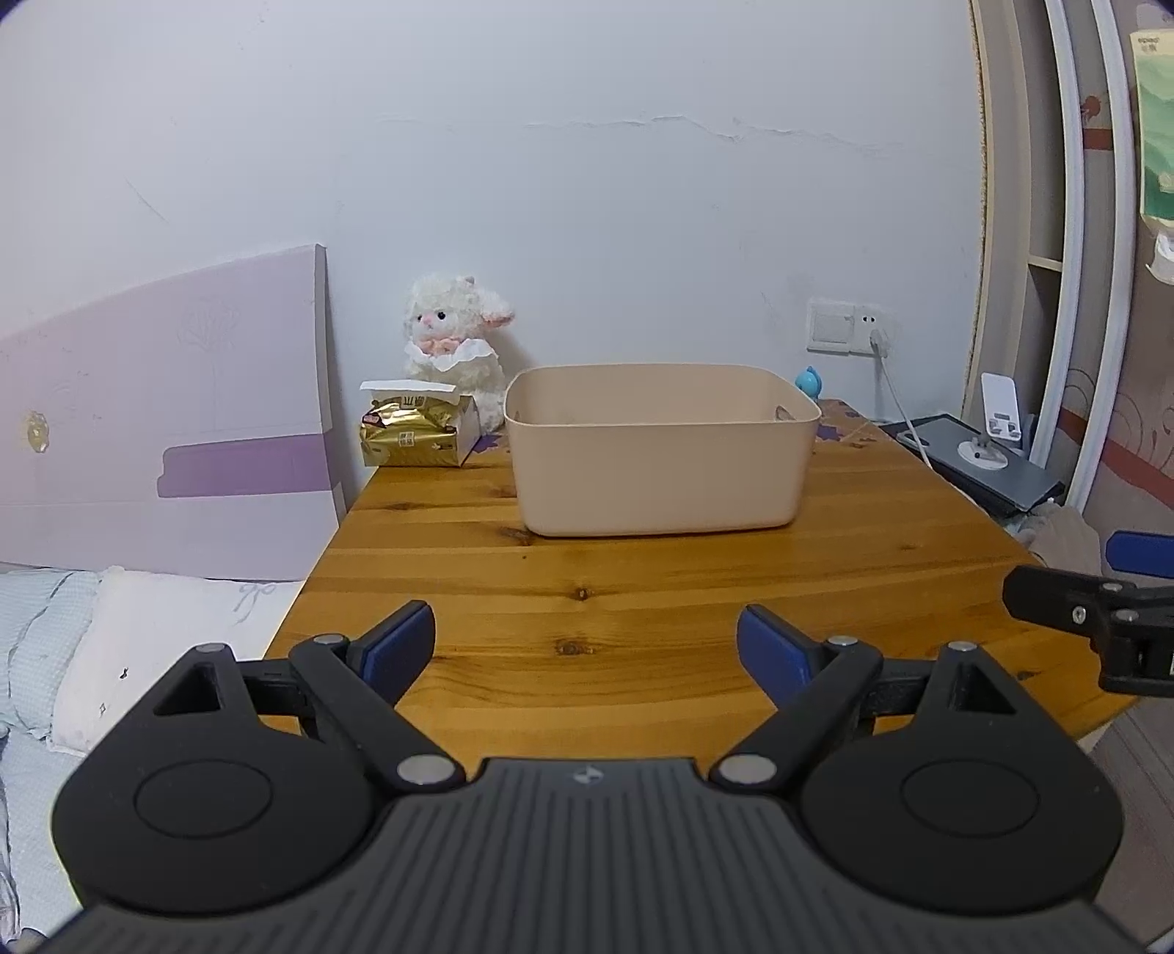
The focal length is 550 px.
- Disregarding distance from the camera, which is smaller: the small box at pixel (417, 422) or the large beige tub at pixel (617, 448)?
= small box
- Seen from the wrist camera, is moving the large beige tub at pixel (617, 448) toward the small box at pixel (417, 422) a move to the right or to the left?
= left
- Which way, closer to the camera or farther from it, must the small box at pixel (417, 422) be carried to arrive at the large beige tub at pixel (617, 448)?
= closer
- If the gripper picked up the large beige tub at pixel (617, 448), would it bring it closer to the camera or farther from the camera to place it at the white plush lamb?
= farther
